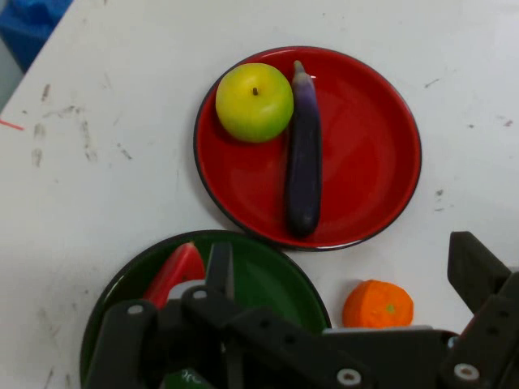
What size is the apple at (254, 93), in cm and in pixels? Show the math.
Actual size ≈ 8.1 cm
Opposite edges: (254, 63), (254, 142)
Size in the image = 142 - 63 = 79 px
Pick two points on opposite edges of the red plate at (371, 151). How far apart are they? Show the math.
Actual size ≈ 24.0 cm
Opposite edges: (194, 148), (420, 148)
Size in the image = 420 - 194 = 226 px
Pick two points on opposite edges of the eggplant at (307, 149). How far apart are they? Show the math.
Actual size ≈ 3.3 cm
Opposite edges: (289, 149), (321, 149)
Size in the image = 321 - 289 = 32 px
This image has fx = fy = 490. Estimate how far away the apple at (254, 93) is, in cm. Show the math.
Distance from the camera = focal length × actual size / size in the image = 490 × 8.1 / 79 = 50.2 cm
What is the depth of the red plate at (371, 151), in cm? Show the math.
Distance from the camera = focal length × actual size / size in the image = 490 × 24.0 / 226 = 52.0 cm
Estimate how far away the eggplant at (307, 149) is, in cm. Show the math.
Distance from the camera = focal length × actual size / size in the image = 490 × 3.3 / 32 = 50.5 cm
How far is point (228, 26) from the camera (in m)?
0.606
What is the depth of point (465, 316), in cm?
48.2
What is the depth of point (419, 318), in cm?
47.8
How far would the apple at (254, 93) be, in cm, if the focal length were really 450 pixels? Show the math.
Distance from the camera = focal length × actual size / size in the image = 450 × 8.1 / 79 = 46.1 cm
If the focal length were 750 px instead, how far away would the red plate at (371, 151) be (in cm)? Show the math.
Distance from the camera = focal length × actual size / size in the image = 750 × 24.0 / 226 = 79.6 cm
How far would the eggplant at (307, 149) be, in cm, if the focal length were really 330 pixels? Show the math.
Distance from the camera = focal length × actual size / size in the image = 330 × 3.3 / 32 = 34.0 cm
